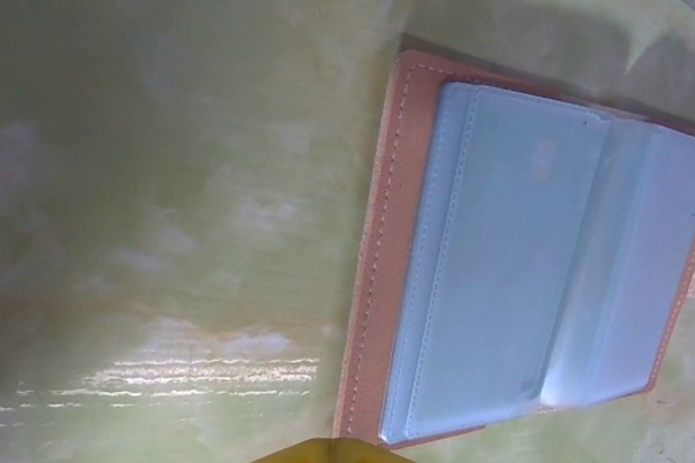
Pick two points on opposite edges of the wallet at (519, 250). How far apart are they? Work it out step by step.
Physical size ~ 9.9 cm
Edge pixels: (467, 430), (564, 99)
Size in the image = sqrt((564 - 467)**2 + (430 - 99)**2) = 345 px
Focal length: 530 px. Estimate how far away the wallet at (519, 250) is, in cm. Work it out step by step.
Distance = focal length * physical size / size in the image = 530 * 9.9 / 345 = 15.2 cm
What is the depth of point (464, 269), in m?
0.141
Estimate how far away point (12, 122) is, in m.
0.089
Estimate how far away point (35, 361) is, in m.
0.101
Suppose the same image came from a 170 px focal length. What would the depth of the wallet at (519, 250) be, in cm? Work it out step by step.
Distance = focal length * physical size / size in the image = 170 * 9.9 / 345 = 4.9 cm
